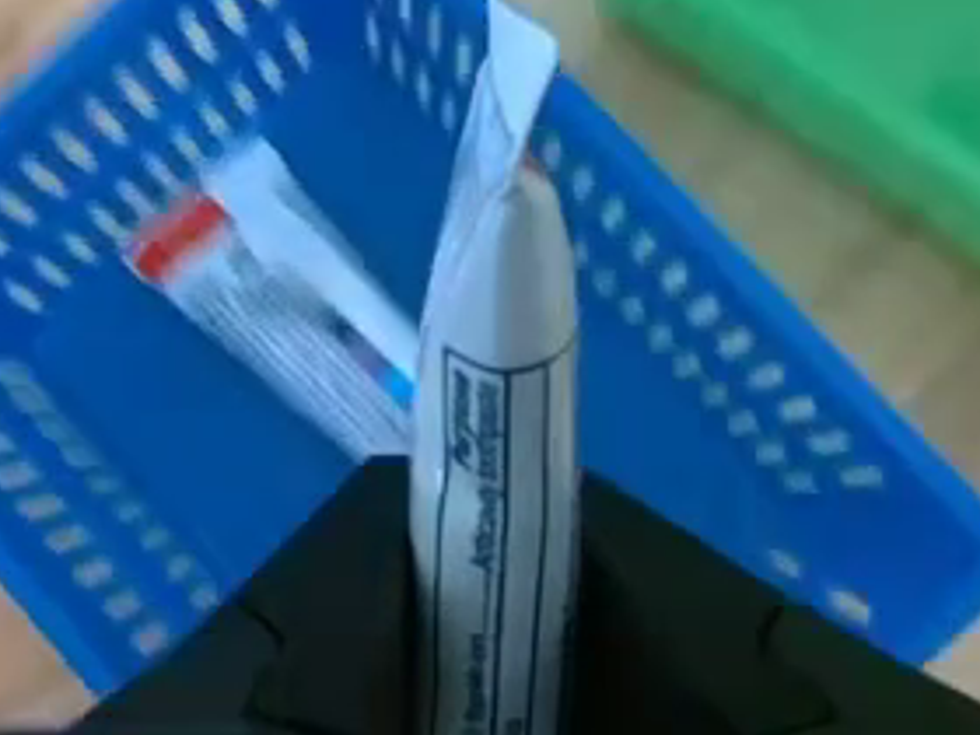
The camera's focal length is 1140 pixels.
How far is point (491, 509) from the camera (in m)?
0.079
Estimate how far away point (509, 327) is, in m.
0.076
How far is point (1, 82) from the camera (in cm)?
23.2
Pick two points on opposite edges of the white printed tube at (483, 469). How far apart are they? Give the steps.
True size ≈ 1.1 cm
Edges: (414, 469), (575, 469)
Apparent size = 575 - 414 = 161 px
